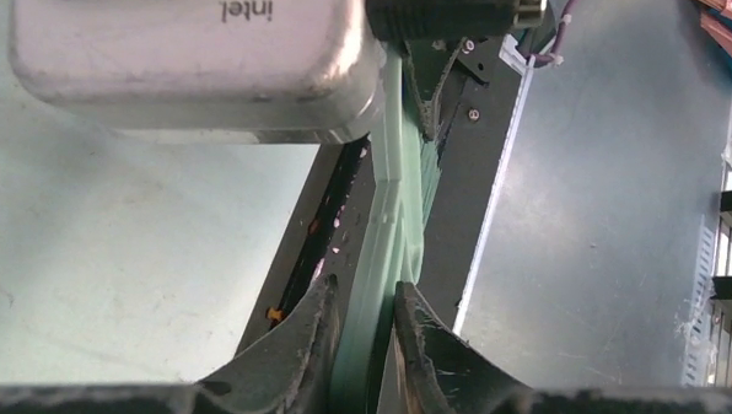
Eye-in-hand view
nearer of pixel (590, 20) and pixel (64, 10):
Pixel (64, 10).
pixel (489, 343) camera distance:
40.4cm.
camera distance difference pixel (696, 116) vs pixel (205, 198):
36.5cm.
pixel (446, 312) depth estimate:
38.1cm.
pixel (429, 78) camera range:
16.8cm.
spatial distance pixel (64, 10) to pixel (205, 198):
25.1cm.
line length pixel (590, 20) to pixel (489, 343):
36.0cm.
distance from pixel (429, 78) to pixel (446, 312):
24.7cm.
